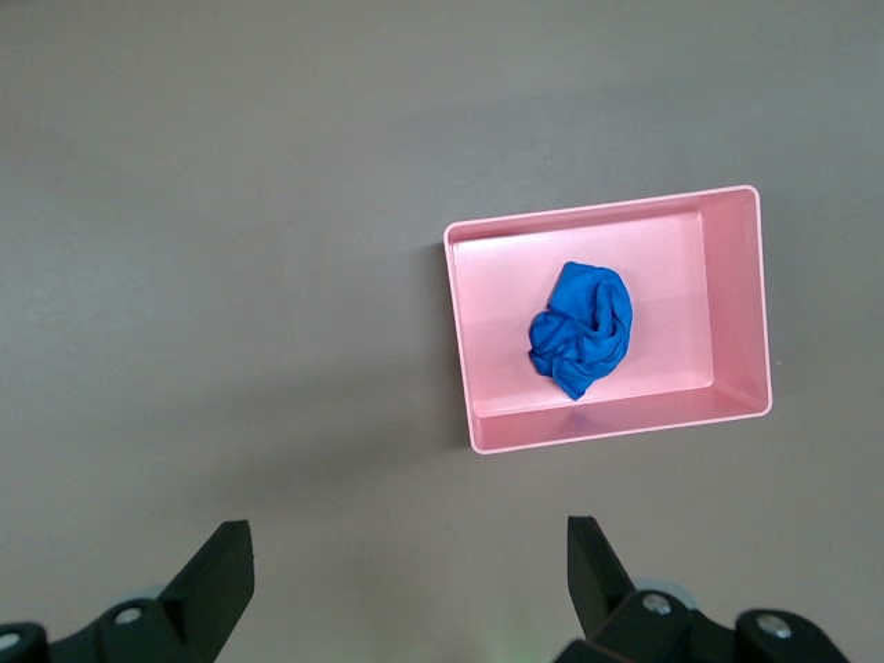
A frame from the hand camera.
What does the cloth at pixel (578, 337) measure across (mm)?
102 millimeters
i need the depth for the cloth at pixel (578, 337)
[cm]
60.5 centimeters
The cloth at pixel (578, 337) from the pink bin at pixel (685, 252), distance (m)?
0.175 meters
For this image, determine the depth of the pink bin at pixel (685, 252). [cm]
63.7 centimeters
